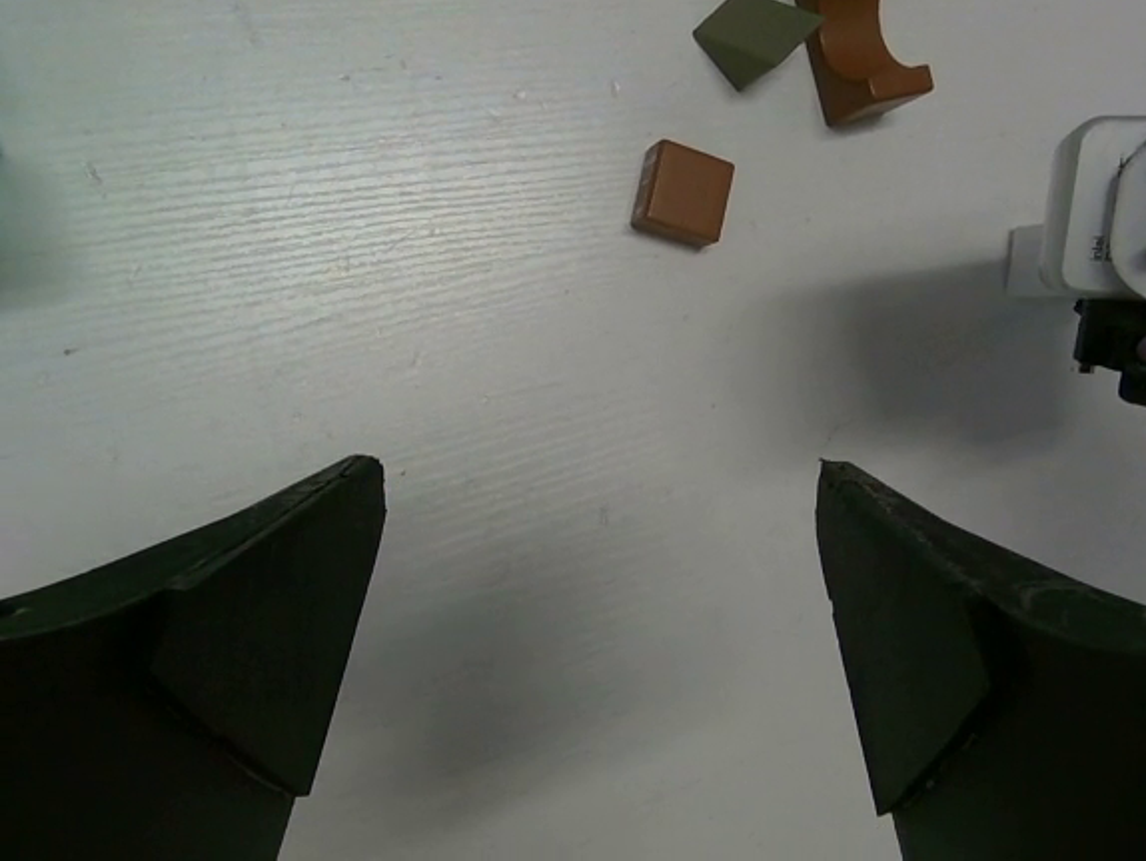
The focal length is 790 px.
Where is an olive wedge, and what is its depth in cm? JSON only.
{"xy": [755, 38], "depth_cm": 27.8}
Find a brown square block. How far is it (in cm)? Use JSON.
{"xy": [683, 192], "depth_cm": 27.4}
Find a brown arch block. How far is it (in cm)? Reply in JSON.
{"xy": [863, 26], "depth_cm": 29.9}
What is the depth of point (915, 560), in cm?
9.7
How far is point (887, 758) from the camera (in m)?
0.109
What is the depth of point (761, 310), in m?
0.301
